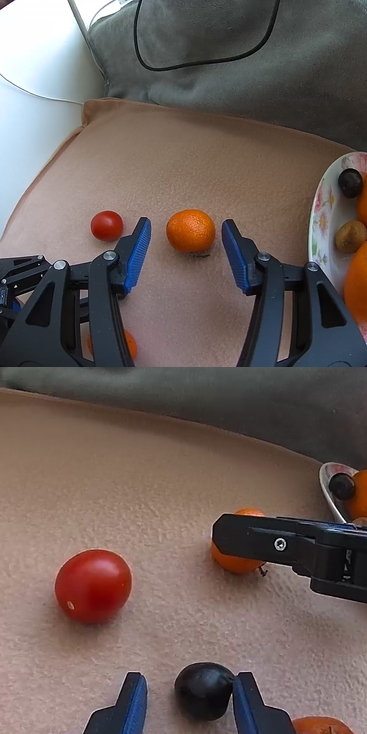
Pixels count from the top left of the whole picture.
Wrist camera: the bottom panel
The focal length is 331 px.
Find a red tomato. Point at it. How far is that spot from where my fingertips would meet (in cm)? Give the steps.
Where the fingertips would meet: pixel (189, 682), depth ≈ 13.1 cm
Red tomato: pixel (93, 586), depth ≈ 12.5 cm
Ahead = object depth − fingertip depth = 12.5 − 13.1 = -0.6 cm
Right of the fingertips ≈ -3.8 cm
Down from the fingertips ≈ -3.8 cm
Distance = √(ahead² + right² + down²) = √((-0.6)² + (-3.8)² + (-3.8)²) = 5.4 cm
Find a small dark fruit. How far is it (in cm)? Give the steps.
Location: (203, 690)
Edge pixels: (198, 720), (207, 662)
Size in the image = √((207 − 198)² + (720 − 662)²) = 59 px
Real size ≈ 2.3 cm
Distance from the camera = focal length × real size ÷ size in the image = 331 × 2.3 ÷ 59 = 12.9 cm
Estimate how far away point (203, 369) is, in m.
0.215
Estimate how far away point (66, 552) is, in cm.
15.3
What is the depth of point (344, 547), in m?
0.087
